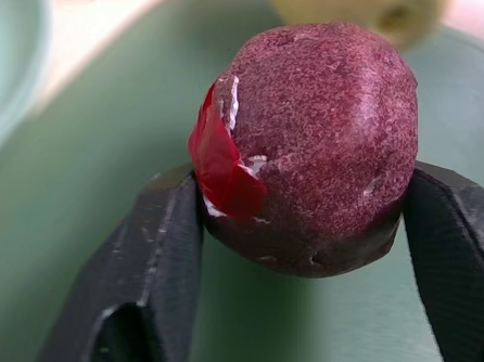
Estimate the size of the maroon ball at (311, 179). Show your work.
True size ~ 5.8 cm
Opposite edges: (306, 276), (321, 24)
Size in pixels = sqrt((321 - 306)**2 + (276 - 24)**2) = 252 px
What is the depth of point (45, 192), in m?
0.12
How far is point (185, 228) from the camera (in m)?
0.08
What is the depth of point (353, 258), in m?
0.09
